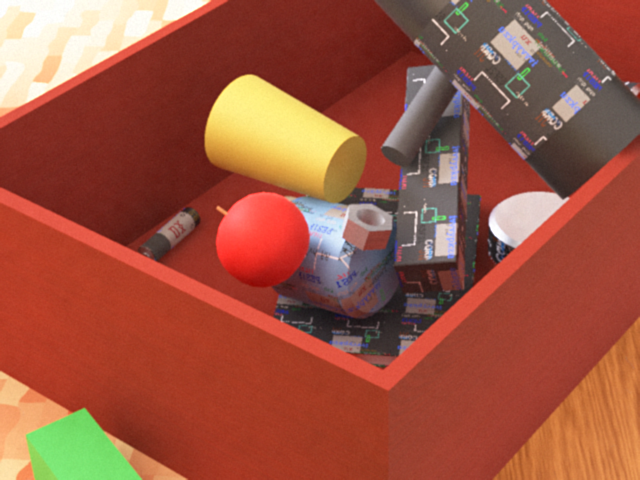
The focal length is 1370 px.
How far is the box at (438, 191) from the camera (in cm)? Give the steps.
Real span ≈ 5.3 cm
Edge pixels: (399, 190), (466, 192)
Apparent span = √((466 − 399)² + (192 − 190)²) = 67 px
Distance = focal length × real span / apparent span = 1370 × 5.3 / 67 = 108.4 cm
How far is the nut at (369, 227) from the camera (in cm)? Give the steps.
Real span ≈ 3.3 cm
Edge pixels: (344, 220), (389, 234)
Apparent span = √((389 − 344)² + (234 − 220)²) = 47 px
Distance = focal length × real span / apparent span = 1370 × 3.3 / 47 = 96.2 cm
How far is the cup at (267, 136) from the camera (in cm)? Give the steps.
Real span ≈ 12.3 cm
Edge pixels: (212, 109), (357, 181)
Apparent span = √((357 − 212)² + (181 − 109)²) = 162 px
Distance = focal length × real span / apparent span = 1370 × 12.3 / 162 = 104.0 cm
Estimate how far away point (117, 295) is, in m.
0.87
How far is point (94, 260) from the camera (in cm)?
86.8
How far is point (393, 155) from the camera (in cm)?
102.7
